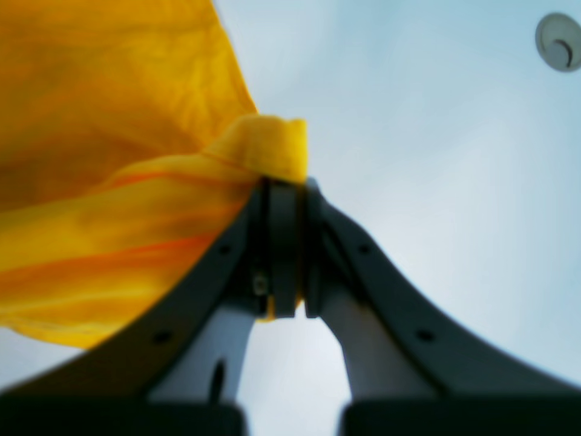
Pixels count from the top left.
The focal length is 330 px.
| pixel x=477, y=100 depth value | 13.5 inches |
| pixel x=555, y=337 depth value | 13.7 inches |
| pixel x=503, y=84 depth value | 13.7 inches |
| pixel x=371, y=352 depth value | 2.7 inches |
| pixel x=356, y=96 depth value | 12.8 inches |
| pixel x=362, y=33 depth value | 12.9 inches |
